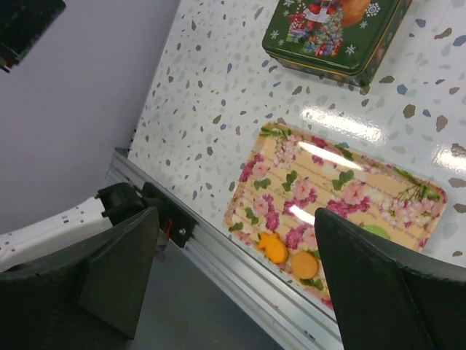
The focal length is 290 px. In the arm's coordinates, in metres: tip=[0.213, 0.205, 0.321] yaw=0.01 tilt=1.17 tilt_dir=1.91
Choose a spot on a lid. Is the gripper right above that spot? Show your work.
Lid: at (333, 36)
Spot straight below the gripper: (377, 224)
Offset right in the picture ≈ -0.017 m
Offset up in the picture ≈ 0.251 m
Picture right, in the arm's axes = (cos(yaw), sin(yaw)) = (cos(0.01), sin(0.01)) = (1.000, 0.010)
Picture up, in the arm's axes = (-sin(yaw), cos(yaw)) = (-0.010, 1.000)
Move = offset right × picture right + offset up × picture up = -0.017 × (1.000, 0.010) + 0.251 × (-0.010, 1.000) = (-0.020, 0.251) m
Target = tip + move = (0.213, 0.205) + (-0.020, 0.251) = (0.193, 0.456) m
Length of the move = √((-0.020)² + 0.251²) = 0.252 m
Lined up (within 0.02 m)? 0.252 ≥ 0.02, so no
